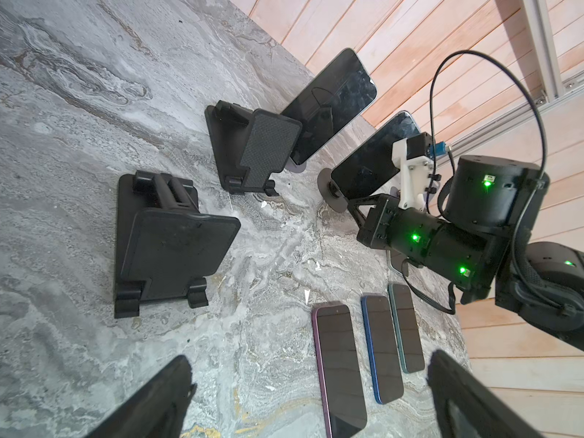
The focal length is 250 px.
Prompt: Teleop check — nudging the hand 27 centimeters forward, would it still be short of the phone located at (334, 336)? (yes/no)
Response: No

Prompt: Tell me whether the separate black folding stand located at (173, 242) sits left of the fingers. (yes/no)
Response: Yes

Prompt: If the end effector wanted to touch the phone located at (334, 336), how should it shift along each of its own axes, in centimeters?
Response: 3.7 centimeters right, 19.1 centimeters down, 17.7 centimeters forward

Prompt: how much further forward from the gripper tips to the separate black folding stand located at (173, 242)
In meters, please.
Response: 0.090 meters

